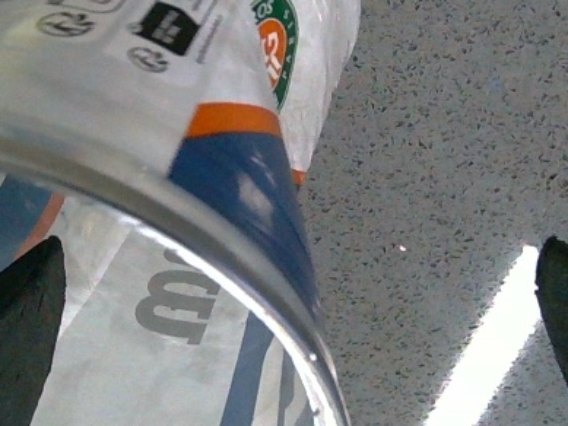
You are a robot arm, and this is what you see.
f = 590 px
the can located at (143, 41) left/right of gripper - left
